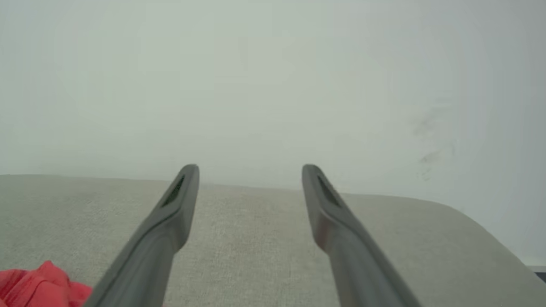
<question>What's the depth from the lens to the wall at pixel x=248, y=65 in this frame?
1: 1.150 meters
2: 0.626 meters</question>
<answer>2</answer>
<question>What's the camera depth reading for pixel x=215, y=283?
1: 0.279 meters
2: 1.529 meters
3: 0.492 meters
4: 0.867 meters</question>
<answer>1</answer>
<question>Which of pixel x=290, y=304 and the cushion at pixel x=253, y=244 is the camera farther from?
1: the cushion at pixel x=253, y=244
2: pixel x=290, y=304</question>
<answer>1</answer>
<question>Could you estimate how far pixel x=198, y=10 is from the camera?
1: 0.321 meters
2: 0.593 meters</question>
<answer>2</answer>
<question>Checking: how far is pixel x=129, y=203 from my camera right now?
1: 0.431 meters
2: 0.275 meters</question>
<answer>1</answer>
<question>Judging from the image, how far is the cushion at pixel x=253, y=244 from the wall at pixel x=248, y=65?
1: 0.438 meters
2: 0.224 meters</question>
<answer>1</answer>
